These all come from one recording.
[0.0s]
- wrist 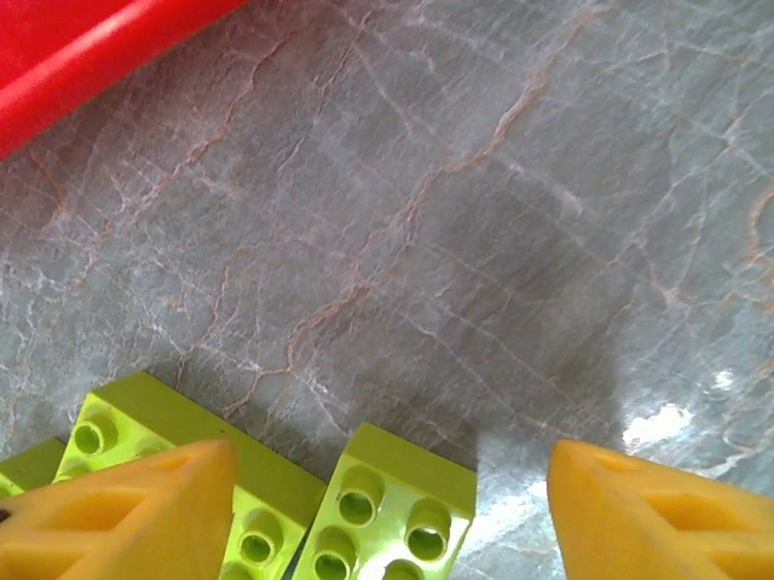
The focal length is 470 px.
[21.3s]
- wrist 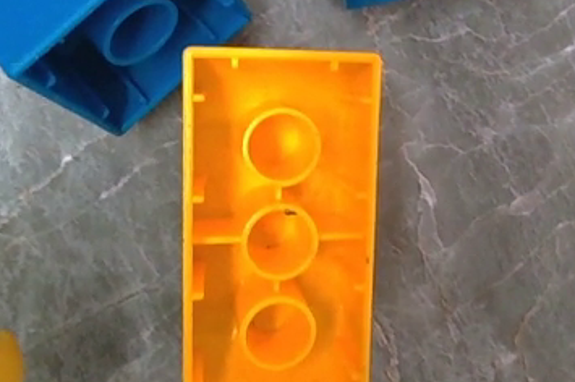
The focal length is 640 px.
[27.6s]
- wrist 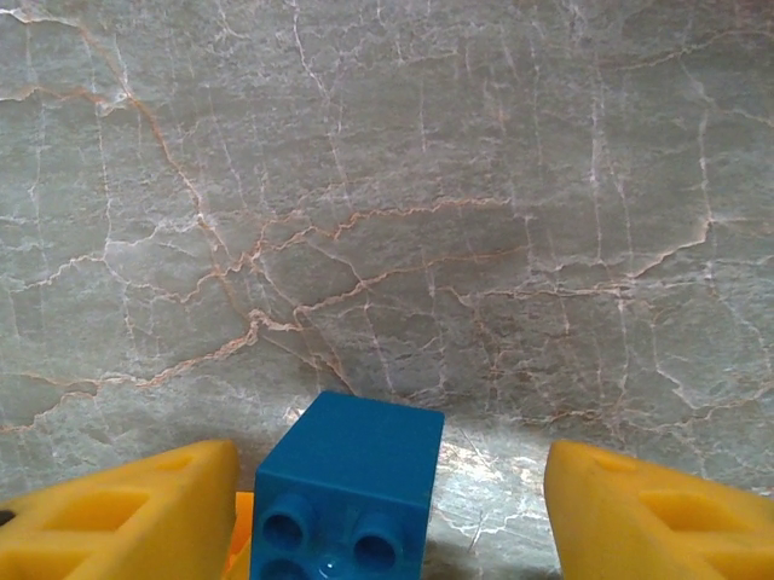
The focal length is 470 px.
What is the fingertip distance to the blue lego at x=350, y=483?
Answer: 1.3 cm
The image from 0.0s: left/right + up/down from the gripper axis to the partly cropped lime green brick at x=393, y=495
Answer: left 0.0 cm, then down 1.2 cm
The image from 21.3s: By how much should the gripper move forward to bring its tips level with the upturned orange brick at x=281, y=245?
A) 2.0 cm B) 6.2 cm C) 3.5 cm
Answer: A)
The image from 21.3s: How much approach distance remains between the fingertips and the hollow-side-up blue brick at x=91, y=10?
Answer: 1.2 cm
